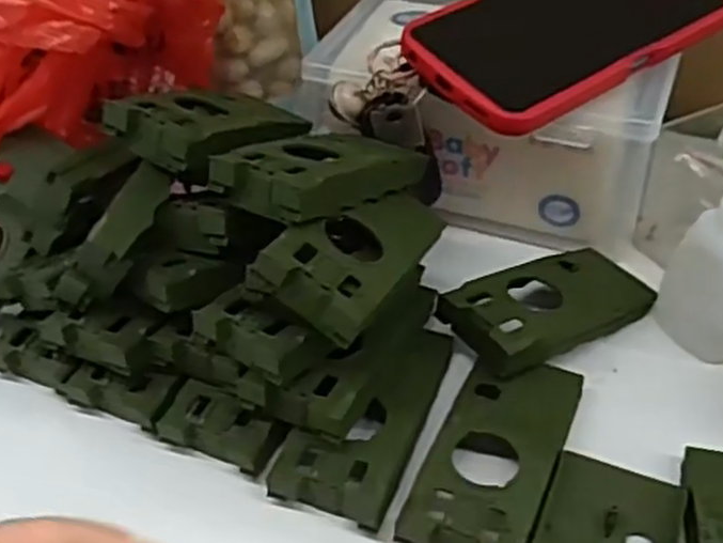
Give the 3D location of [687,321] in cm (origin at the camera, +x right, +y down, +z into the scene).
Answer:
(14.8, 2.3, 37.9)

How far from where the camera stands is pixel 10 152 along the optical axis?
405mm

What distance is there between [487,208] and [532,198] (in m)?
0.025

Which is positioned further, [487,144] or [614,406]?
[487,144]

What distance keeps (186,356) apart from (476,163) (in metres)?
0.182

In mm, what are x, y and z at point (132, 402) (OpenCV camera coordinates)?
(-98, 56, 343)

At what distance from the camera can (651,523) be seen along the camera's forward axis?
12.39 inches

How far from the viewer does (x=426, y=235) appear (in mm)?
360

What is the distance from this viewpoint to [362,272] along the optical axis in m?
0.311

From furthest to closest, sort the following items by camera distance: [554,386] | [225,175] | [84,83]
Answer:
[84,83]
[554,386]
[225,175]

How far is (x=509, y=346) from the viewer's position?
34.3 cm

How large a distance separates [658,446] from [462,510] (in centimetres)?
9.6

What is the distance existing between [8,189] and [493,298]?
24.0 centimetres

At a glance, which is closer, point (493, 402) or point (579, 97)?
point (493, 402)

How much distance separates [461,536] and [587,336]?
122 mm

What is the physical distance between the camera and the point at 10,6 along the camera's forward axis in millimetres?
364

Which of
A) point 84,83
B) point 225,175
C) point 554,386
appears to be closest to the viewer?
point 225,175

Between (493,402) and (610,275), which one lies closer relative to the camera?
(493,402)

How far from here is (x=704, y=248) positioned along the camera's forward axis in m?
0.354

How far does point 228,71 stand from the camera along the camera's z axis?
0.473 meters

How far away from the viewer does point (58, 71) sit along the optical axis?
15.01 inches

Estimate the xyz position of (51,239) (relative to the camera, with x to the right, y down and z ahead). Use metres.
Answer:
(-0.142, -0.014, 0.367)

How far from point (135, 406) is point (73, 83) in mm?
164
